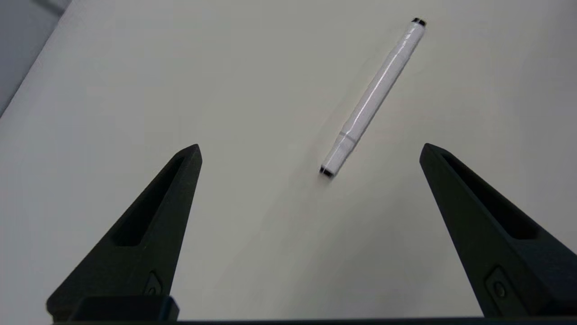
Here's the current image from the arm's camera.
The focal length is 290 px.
Operator: Give an estimate of the distance between the point at <257, 107> and the pen at <373, 95>. Use cm.
Robot: Estimated: 10.5 centimeters.
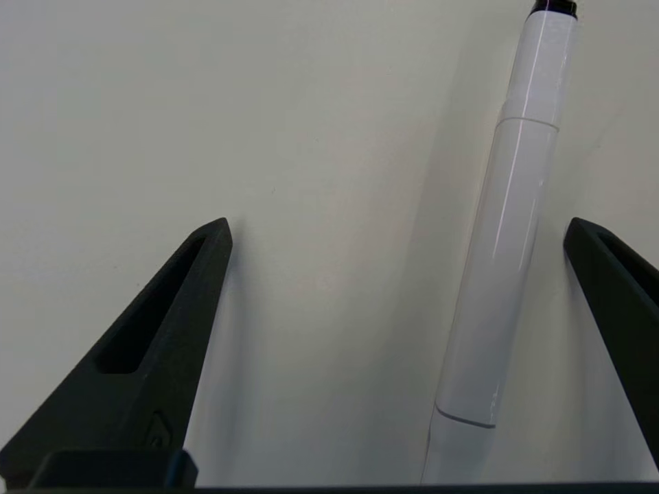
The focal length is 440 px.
Operator: Give an estimate of the distance between the point at <243, 19> and the marker at <509, 239>. Use cm.
Robot: Estimated: 10.8 centimeters.
